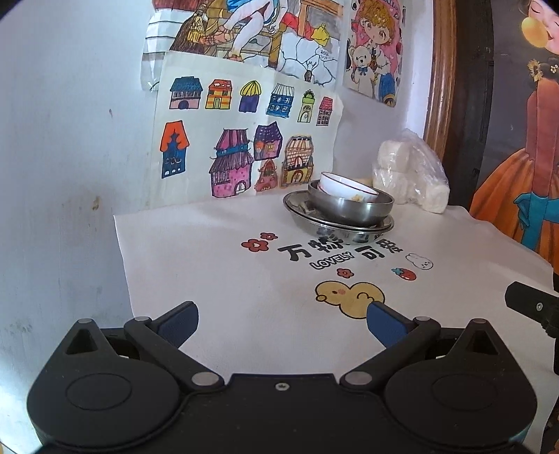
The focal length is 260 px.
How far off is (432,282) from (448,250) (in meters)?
0.13

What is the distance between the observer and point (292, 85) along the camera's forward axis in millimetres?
410

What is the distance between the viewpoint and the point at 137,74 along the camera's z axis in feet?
0.82

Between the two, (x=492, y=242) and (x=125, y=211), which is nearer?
(x=125, y=211)

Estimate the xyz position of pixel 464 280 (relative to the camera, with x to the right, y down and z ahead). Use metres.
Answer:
(0.247, 0.054, 0.288)

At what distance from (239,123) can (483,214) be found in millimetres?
891

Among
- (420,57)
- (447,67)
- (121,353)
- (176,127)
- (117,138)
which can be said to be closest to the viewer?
(121,353)

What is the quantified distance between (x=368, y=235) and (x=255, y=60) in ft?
1.05

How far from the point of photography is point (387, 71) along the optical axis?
55.1cm

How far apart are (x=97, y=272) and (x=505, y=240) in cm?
83.6

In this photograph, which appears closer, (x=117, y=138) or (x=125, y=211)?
(x=117, y=138)

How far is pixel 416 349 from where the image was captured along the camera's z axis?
0.230 feet

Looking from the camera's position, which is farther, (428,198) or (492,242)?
(428,198)

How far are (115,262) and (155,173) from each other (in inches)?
5.82

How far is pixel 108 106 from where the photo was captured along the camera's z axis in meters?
0.25

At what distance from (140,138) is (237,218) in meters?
0.18

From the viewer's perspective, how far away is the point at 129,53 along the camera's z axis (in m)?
0.23

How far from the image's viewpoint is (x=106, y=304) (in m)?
0.35

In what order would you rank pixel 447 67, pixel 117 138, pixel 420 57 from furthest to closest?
pixel 420 57, pixel 447 67, pixel 117 138

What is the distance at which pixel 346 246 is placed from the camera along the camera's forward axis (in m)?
0.34

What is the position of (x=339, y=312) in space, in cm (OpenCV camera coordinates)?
(5.1, 6.3, 22.0)

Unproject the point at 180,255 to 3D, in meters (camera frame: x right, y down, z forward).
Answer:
(-0.109, 0.016, 0.268)

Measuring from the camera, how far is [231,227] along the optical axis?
13.60 inches
